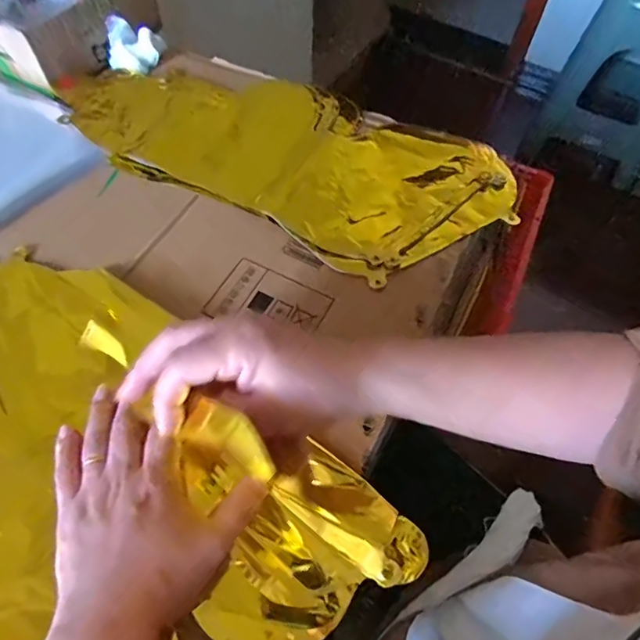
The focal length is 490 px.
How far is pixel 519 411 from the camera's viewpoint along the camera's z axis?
29.4cm

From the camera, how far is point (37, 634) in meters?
0.273

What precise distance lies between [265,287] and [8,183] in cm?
29.1

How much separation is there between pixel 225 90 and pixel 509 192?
33.0cm

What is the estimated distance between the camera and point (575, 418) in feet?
0.965

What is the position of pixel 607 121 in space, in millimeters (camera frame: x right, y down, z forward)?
(935, -645, 1582)

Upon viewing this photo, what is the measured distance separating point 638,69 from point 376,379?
161.7 cm

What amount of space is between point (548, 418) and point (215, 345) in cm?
20.2

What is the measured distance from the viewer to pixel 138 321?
376 millimetres

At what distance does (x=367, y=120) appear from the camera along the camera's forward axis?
1.741 ft

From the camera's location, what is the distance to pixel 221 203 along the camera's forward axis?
17.76 inches

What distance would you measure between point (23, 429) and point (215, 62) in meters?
0.469

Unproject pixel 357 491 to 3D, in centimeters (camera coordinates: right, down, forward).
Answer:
(2.5, 11.3, 32.1)

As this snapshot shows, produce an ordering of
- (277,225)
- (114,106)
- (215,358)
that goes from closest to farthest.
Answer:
1. (215,358)
2. (277,225)
3. (114,106)

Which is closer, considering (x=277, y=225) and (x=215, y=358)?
(x=215, y=358)

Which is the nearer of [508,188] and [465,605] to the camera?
[465,605]

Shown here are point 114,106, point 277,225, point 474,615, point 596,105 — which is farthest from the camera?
point 596,105

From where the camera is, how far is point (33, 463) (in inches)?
12.98

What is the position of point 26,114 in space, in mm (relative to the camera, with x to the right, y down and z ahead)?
(-315, -221, 523)

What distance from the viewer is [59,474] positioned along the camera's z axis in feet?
1.019

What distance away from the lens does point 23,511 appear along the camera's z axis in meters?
0.313

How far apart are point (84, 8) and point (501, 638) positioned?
692 millimetres

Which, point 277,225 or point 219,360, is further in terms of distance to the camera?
point 277,225
